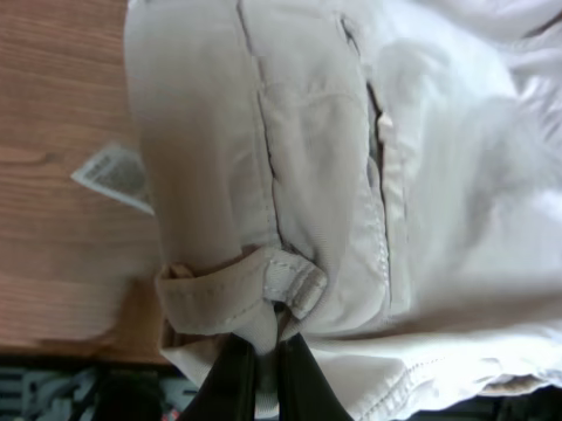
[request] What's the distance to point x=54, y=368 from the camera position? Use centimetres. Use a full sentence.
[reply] The estimated depth of point x=54, y=368 from the camera is 34.7cm.
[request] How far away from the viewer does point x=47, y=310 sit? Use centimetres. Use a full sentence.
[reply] Point x=47, y=310 sits 36.0cm from the camera.
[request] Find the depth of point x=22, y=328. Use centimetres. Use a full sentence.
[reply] Measured from the camera, point x=22, y=328 is 36.1cm away.
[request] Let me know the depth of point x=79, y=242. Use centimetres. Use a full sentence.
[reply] Point x=79, y=242 lies at roughly 34.9cm from the camera.
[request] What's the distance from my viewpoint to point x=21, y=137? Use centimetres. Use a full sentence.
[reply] Point x=21, y=137 appears at a camera distance of 32.0cm.
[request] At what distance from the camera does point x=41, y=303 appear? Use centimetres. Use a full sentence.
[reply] Looking through the camera, point x=41, y=303 is about 35.8cm away.
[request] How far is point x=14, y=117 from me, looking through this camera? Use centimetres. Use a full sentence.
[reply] Point x=14, y=117 sits 31.6cm from the camera.
